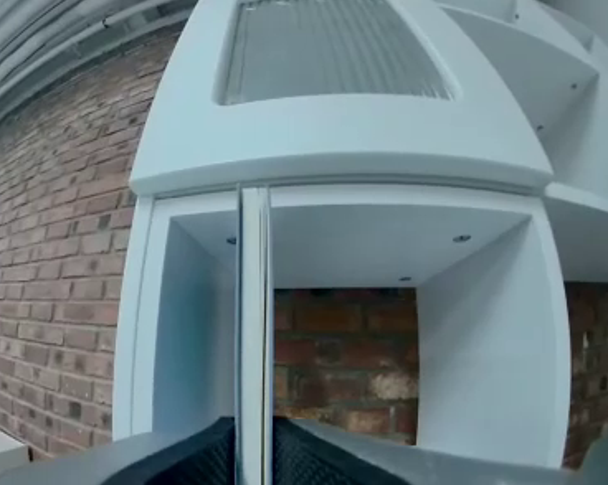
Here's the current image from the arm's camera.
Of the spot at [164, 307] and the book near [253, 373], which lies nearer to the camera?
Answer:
the book near [253, 373]
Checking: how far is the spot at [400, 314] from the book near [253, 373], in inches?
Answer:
~15.2in
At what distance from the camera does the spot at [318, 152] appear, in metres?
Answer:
~0.148m
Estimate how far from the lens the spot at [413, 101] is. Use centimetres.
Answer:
~16.5cm
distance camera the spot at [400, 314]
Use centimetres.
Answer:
~42.0cm
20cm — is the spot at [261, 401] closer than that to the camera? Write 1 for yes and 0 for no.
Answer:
1
